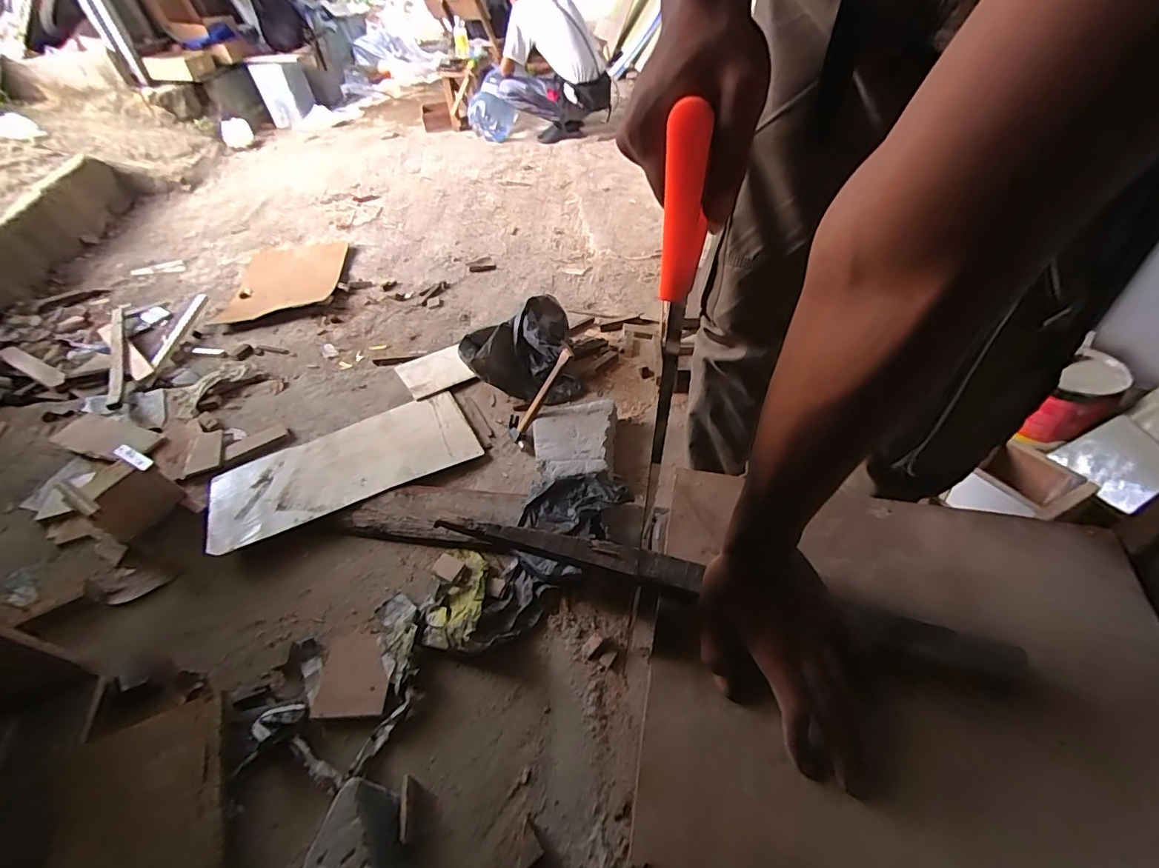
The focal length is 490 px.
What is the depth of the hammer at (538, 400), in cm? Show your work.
Edge pixels: (567, 345), (513, 442)
Real size parallel to the image plane ≈ 24.9 cm
Apparent size = √((567 − 513)² + (442 − 345)²) = 111 px
Depth = focal length × real size ÷ apparent size = 490 × 24.9 ÷ 111 = 109.9 cm
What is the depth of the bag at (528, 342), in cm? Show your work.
Edge pixels: (458, 344), (566, 344)
Real size parallel to the image plane ≈ 27.7 cm
Apparent size = 566 − 458 = 108 px
Depth = focal length × real size ÷ apparent size = 490 × 27.7 ÷ 108 = 125.7 cm
